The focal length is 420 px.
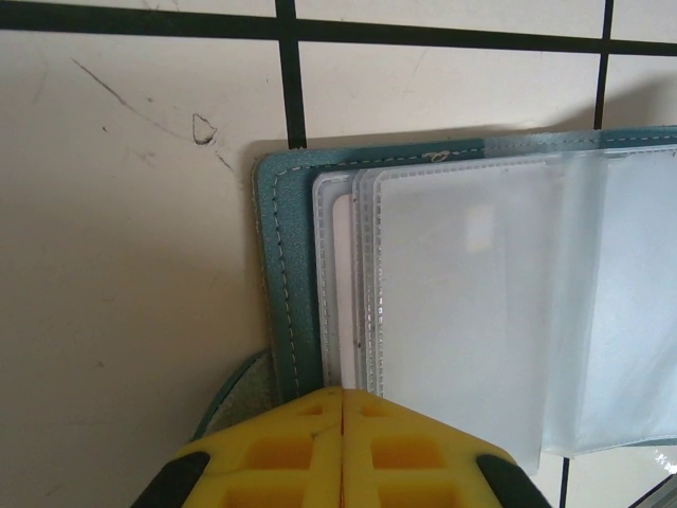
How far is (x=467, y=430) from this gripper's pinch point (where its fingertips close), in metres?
0.040

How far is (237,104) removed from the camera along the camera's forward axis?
0.077 metres

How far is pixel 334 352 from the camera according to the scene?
0.299ft

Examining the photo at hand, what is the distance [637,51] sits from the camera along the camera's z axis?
0.129 meters

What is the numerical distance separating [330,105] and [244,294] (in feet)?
0.140

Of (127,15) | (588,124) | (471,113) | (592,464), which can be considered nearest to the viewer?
(127,15)

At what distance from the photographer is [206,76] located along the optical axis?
0.242 ft

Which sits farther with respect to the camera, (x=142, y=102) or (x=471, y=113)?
(x=471, y=113)

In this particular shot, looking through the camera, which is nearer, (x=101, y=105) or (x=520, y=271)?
(x=101, y=105)

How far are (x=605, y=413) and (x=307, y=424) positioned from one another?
4.45 inches

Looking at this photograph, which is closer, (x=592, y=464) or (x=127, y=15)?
(x=127, y=15)

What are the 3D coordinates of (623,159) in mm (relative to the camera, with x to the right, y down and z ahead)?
(75, -26, 109)

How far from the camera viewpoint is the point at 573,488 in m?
0.170

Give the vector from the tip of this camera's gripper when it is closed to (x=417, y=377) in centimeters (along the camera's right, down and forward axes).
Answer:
(1.8, -0.5, 0.6)

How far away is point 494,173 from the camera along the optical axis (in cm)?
9.5

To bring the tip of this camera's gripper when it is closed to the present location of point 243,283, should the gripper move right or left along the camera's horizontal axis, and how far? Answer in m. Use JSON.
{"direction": "left", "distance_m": 0.020}

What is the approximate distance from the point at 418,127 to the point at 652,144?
0.069 metres

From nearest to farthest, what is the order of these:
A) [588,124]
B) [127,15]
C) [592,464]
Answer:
[127,15] → [588,124] → [592,464]

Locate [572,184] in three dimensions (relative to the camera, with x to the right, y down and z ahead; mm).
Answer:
(61, -19, 107)

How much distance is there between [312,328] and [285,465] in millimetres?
27

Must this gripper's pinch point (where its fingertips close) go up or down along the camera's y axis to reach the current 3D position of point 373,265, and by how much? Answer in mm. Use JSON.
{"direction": "up", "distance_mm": 32}

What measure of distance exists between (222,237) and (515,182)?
68 millimetres

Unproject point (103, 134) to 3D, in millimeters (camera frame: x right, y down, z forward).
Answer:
(-38, -20, 68)

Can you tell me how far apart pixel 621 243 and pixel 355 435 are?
3.82 inches

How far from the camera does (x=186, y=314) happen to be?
8.1 cm

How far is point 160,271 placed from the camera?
3.03 inches

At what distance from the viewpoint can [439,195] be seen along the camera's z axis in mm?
90
